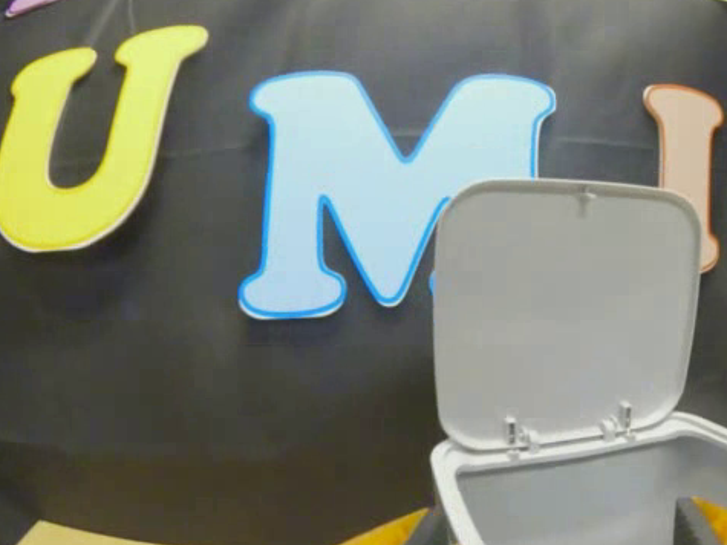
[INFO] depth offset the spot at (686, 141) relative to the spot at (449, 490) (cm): 32.0
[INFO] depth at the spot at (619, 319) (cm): 33.9
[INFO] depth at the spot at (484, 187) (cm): 32.6
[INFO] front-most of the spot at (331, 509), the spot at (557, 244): spot at (557, 244)
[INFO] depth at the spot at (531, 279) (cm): 33.5
